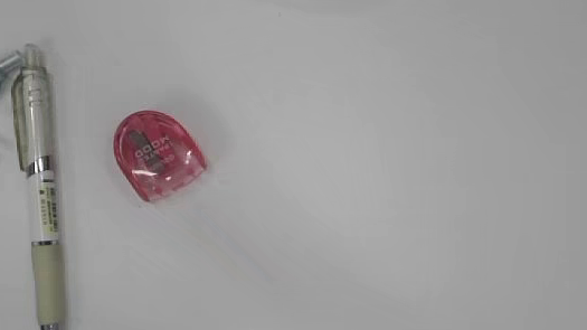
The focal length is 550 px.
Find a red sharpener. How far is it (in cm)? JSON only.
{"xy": [158, 157], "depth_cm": 27.1}
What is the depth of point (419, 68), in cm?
31.9
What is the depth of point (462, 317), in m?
0.33
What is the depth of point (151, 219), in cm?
28.4
